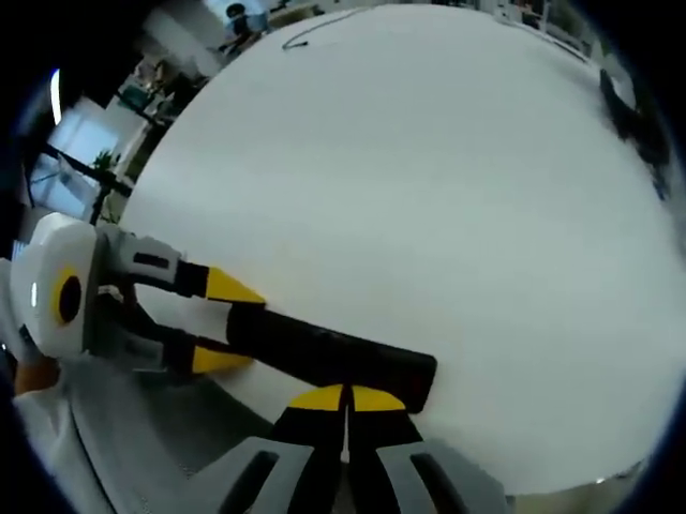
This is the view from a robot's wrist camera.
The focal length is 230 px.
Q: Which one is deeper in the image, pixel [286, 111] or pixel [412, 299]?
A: pixel [286, 111]
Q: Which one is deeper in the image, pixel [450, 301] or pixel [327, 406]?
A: pixel [450, 301]
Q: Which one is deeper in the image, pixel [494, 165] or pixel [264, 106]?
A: pixel [264, 106]
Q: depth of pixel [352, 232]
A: 161 mm
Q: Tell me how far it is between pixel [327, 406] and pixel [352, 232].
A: 117 mm
